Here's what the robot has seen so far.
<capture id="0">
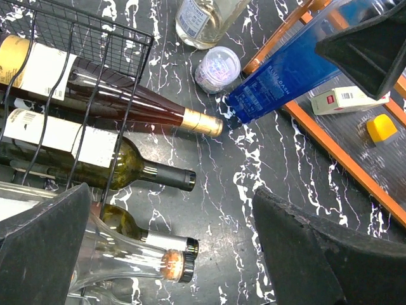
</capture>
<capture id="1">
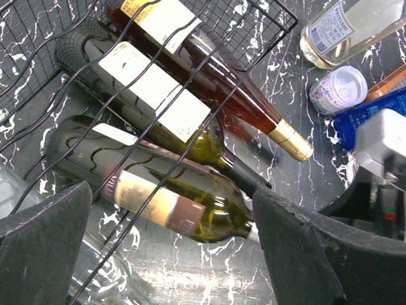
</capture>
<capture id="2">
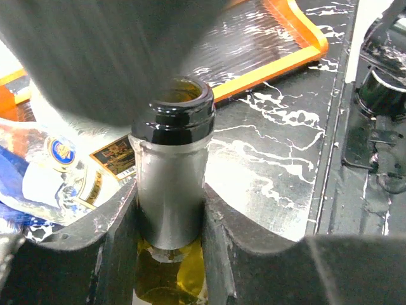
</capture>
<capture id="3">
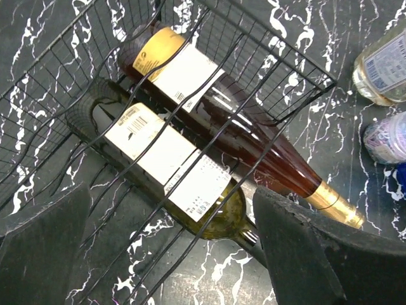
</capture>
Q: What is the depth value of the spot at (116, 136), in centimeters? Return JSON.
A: {"answer_cm": 26.0}
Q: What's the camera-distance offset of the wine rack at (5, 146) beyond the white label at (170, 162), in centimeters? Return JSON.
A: {"answer_cm": 6.0}
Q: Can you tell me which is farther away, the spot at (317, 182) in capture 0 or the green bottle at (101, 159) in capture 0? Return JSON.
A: {"answer": "spot at (317, 182) in capture 0"}
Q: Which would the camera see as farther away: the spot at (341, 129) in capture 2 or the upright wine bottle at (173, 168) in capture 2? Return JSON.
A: {"answer": "spot at (341, 129) in capture 2"}
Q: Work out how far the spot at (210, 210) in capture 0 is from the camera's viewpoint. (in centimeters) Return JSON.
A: {"answer_cm": 44.1}
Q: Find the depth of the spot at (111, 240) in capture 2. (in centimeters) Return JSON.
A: {"answer_cm": 7.3}
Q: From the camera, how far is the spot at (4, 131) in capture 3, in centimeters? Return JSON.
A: {"answer_cm": 32.3}
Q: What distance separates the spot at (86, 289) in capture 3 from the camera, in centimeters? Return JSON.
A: {"answer_cm": 30.6}
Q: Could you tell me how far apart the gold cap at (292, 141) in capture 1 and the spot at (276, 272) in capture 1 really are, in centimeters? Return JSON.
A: {"answer_cm": 27.3}
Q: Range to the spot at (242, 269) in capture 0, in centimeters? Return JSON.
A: {"answer_cm": 44.4}
